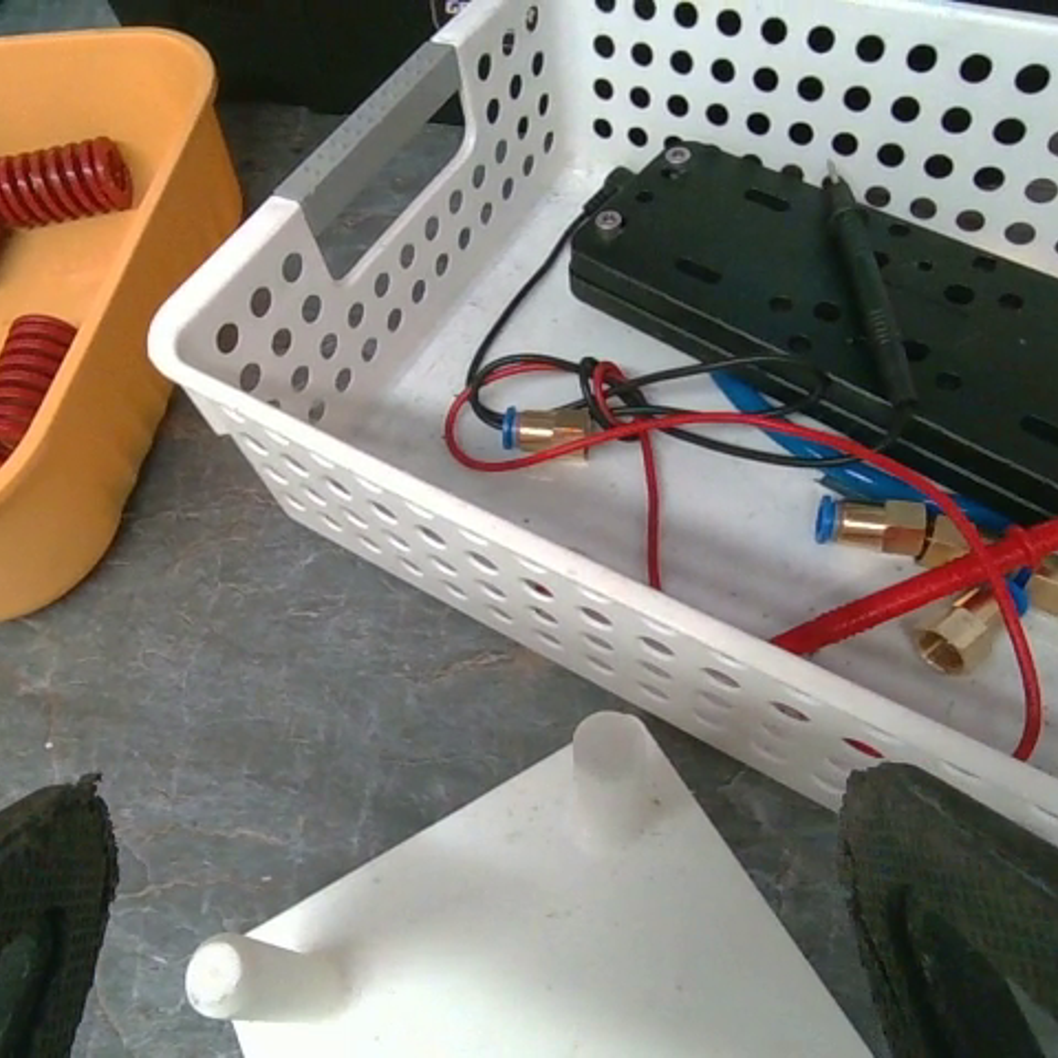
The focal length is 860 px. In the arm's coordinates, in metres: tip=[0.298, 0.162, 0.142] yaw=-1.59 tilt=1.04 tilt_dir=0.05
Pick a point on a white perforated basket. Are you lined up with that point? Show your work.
White perforated basket: pixel (1001, 131)
Spot straight below the gripper: (520, 945)
Gap right in the image ≈ 0.154 m
Gap up in the image ≈ 0.209 m
Image right, in the arm's axes = (cos(yaw), sin(yaw)) = (cos(-1.59), sin(-1.59)) = (-0.019, -1.000)
Image up, in the arm's axes = (-sin(yaw), cos(yaw)) = (1.000, -0.019)
Move = gap right × image right + gap up × image up = 0.154 × (-0.019, -1.000) + 0.209 × (1.000, -0.019) = (0.206, -0.158) m
Goal = tip + move = (0.298, 0.162) + (0.206, -0.158) = (0.504, 0.004) m
Length of the move = √(0.206² + (-0.158)²) = 0.260 m
Lined up (within 0.02 m)? 0.260 ≥ 0.02, so no
